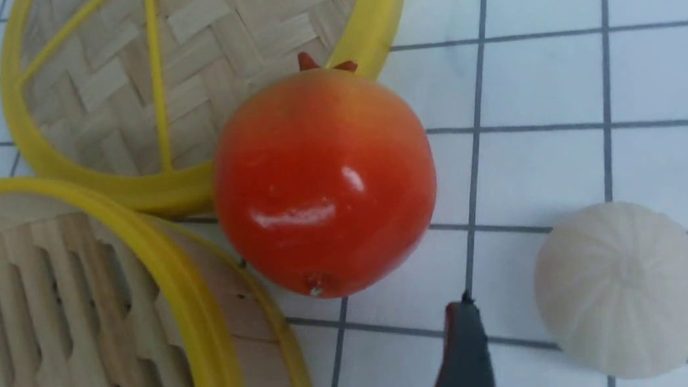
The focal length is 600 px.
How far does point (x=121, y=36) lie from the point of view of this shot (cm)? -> Around 28.7 centimeters
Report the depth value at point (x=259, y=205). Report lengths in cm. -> Around 18.5 centimeters
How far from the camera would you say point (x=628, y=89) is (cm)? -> Around 22.8 centimeters
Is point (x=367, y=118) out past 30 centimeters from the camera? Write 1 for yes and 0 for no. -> 0
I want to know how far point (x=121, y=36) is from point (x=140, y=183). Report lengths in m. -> Around 0.074 meters
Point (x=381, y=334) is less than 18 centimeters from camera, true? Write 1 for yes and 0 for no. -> 0
